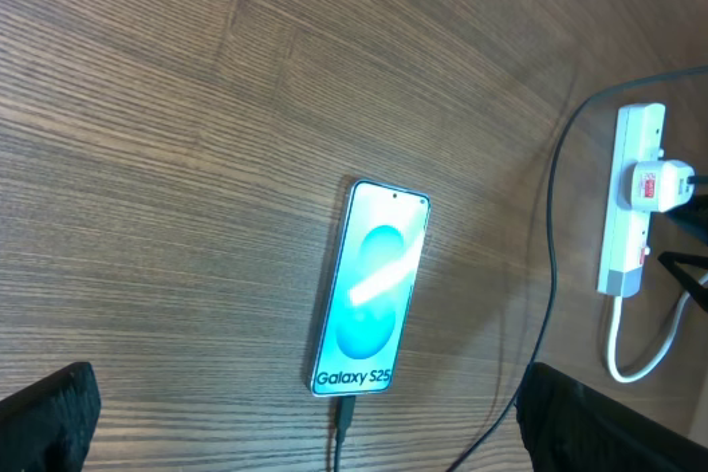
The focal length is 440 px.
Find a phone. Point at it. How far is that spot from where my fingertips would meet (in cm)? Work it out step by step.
Where the fingertips would meet: at (308, 385), depth ≈ 9.5 cm
Phone: at (385, 221), depth ≈ 29.1 cm
Ahead = object depth - fingertip depth = 29.1 - 9.5 = 19.6 cm
Right of the fingertips ≈ 4.9 cm
Down from the fingertips ≈ -4.0 cm
Distance = √(ahead² + right² + down²) = √(19.6² + 4.9² + (-4.0)²) = 20.6 cm
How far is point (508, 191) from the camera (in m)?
0.370
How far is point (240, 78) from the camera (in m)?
0.234
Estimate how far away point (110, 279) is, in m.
0.215
